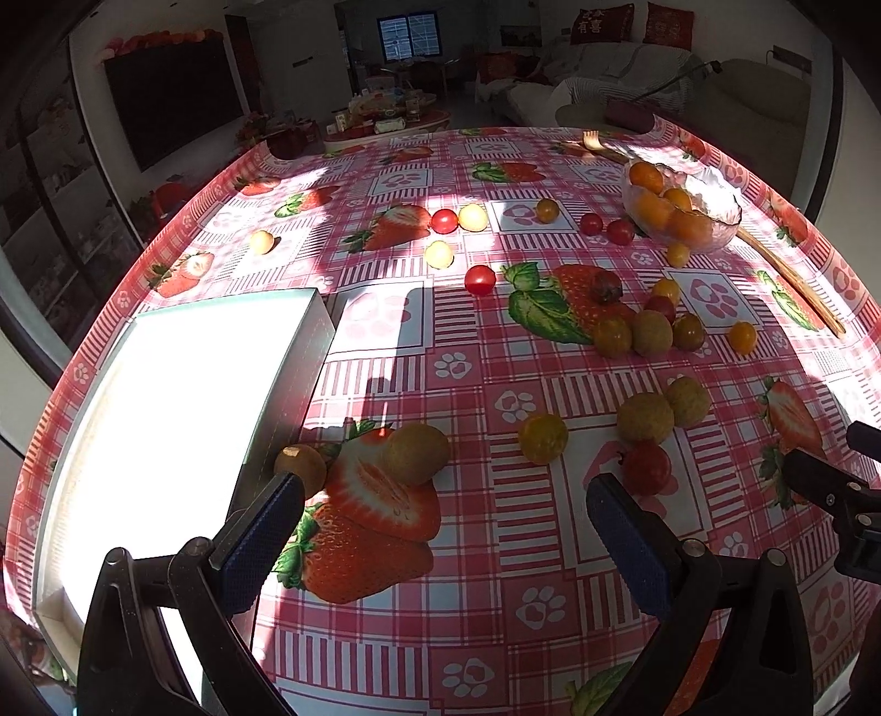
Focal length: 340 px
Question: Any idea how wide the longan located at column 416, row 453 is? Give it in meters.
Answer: 0.024 m.

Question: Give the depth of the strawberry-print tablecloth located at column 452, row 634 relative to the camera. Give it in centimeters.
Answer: 10.3 cm.

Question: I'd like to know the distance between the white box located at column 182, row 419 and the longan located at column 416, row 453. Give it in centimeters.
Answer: 13.2 cm.

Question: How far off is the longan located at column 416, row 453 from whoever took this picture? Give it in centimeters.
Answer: 13.3 cm.

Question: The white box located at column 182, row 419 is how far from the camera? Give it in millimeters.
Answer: 144 mm.

